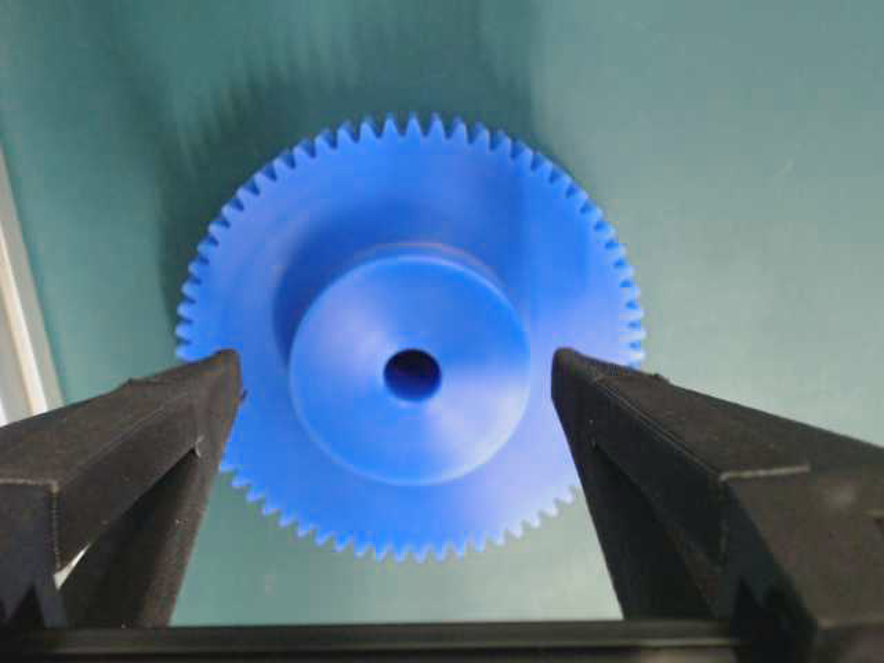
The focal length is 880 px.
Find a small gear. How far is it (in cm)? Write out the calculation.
Location: (397, 276)
Endpoints: (304, 535), (503, 133)
Apparent size = √((503 - 304)² + (535 - 133)²) = 449 px
Real size ≈ 10.8 cm
Depth = focal length · real size / apparent size = 880 · 10.8 / 449 = 21.2 cm
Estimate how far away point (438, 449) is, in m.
0.203
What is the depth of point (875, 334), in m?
0.222
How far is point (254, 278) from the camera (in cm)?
20.2
